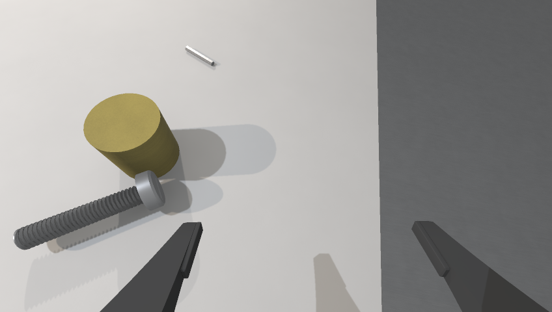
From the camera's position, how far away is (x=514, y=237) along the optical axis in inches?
43.11

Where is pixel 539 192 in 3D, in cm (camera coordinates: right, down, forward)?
(130.8, 17.9, 121.2)

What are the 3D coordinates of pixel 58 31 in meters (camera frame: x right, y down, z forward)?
(-0.249, -0.143, 0.279)

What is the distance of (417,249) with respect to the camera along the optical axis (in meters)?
1.035

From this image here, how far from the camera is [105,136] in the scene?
0.550 ft

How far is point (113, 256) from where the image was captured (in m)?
0.182

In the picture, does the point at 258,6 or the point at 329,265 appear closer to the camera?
the point at 329,265

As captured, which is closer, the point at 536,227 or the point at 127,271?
the point at 127,271

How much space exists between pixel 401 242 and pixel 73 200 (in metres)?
1.147

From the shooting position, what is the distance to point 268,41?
11.88 inches

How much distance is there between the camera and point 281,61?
0.289 metres

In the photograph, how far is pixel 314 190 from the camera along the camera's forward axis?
219 millimetres

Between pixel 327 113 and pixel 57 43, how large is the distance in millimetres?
309

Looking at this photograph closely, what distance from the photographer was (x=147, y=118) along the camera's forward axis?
17.7 centimetres

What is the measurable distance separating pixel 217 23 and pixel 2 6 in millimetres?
251

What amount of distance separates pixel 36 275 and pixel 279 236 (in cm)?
17.5

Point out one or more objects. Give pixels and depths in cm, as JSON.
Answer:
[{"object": "bolt", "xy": [93, 212], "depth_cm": 17.5}, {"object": "cylinder", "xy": [132, 134], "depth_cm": 17.0}]

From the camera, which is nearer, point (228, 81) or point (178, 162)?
point (178, 162)
